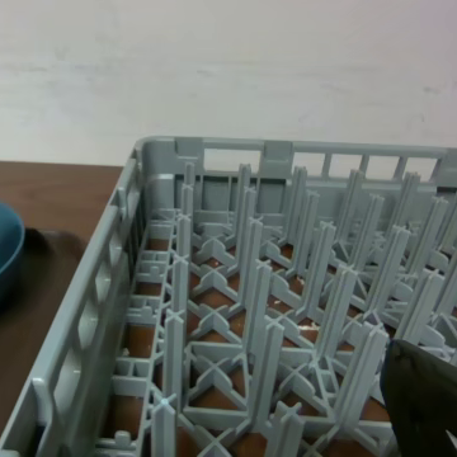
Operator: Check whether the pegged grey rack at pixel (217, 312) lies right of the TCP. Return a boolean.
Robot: true
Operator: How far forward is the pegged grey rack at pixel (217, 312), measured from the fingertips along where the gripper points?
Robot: 19.5 centimetres ahead.
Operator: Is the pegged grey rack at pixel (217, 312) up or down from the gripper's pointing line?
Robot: You'd move down.
